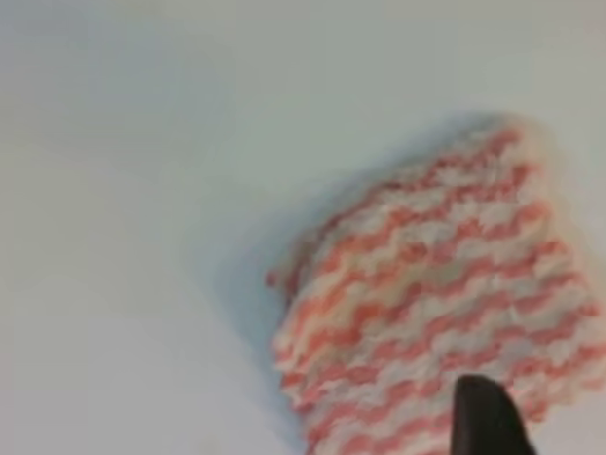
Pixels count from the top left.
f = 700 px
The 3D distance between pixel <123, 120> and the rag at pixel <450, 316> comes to 0.144m.
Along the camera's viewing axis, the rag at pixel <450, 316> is 0.247m out.
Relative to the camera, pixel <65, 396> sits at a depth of 0.274m.
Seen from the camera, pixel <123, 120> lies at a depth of 0.275m.
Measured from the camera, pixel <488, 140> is 0.250m away.
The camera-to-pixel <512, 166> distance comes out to 0.245m.
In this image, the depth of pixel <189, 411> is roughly 0.266m.
